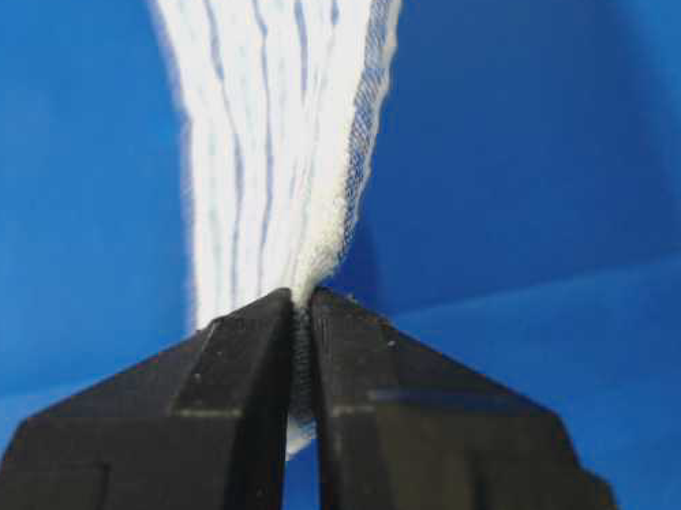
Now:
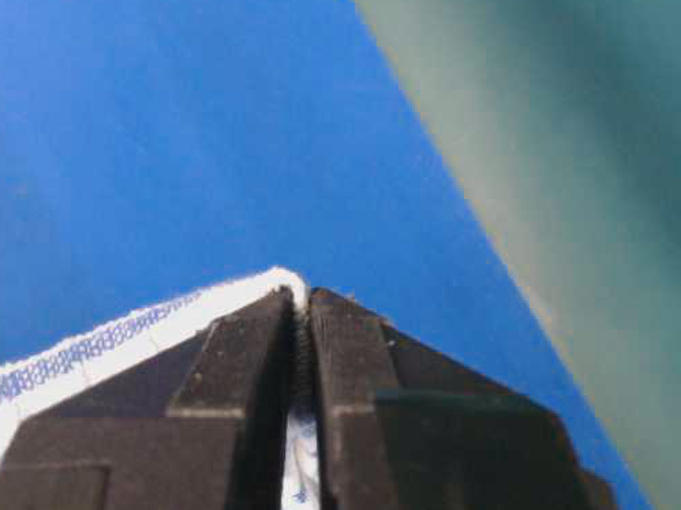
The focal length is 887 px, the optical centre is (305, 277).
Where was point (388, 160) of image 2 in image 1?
out of view
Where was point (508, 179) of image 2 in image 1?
out of view
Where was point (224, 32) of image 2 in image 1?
out of view
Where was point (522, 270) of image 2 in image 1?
out of view
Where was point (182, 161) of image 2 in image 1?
out of view
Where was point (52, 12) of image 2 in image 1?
out of view
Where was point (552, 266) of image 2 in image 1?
out of view
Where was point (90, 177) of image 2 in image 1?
out of view
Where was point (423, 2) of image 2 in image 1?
out of view
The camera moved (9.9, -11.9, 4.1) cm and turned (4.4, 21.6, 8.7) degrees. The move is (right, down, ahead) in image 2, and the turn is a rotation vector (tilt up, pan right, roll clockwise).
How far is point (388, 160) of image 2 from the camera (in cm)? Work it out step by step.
Match in image 1: out of view, so can't triangulate
Depth by eye ≈ 36.6 cm
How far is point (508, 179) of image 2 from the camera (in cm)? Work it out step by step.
Match in image 1: out of view, so can't triangulate
Depth by eye ≈ 36.6 cm
